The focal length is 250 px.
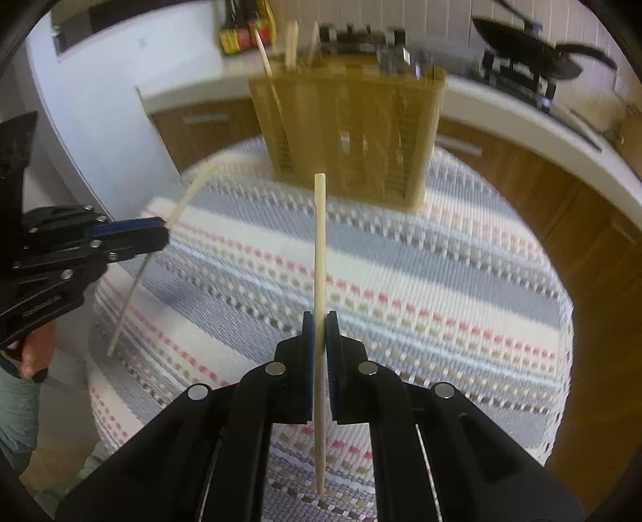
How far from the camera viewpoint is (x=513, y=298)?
0.186 meters

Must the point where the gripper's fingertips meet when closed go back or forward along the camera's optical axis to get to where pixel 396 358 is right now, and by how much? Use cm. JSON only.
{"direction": "forward", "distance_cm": 4.8}

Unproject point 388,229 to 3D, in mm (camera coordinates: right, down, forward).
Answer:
(70, -32, 245)

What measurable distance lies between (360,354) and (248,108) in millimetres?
474

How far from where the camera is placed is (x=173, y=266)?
0.822 ft

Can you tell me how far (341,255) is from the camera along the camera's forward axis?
0.767 ft

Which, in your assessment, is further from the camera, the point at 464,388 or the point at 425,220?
the point at 425,220

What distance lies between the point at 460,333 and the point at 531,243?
0.159 meters

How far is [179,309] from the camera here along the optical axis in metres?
0.220

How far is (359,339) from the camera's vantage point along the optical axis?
0.622 feet

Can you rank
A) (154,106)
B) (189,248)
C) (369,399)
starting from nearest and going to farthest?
(369,399)
(189,248)
(154,106)

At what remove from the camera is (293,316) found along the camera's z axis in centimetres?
20.7

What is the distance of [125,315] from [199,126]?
0.456m

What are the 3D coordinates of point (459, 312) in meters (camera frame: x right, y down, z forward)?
(0.123, 0.045, 0.189)

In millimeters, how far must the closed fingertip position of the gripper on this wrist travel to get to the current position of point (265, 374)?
58

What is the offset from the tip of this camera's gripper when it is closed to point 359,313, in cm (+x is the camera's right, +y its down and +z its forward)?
(3.2, 0.7, 7.2)

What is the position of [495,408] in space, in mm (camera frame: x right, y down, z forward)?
(146, 123, 138)

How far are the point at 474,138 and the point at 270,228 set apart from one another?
33.6 centimetres

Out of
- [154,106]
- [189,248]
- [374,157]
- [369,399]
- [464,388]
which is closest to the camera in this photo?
[369,399]

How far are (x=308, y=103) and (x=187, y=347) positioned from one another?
0.819 ft

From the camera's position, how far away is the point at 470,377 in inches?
6.23

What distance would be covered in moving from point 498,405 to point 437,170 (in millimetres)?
286

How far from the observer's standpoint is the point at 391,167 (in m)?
0.214

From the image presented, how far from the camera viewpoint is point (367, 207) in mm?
263

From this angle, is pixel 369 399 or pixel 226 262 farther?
pixel 226 262

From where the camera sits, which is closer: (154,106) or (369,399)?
(369,399)

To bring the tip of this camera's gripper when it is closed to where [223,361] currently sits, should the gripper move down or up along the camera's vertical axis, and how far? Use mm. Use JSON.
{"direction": "down", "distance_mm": 50}
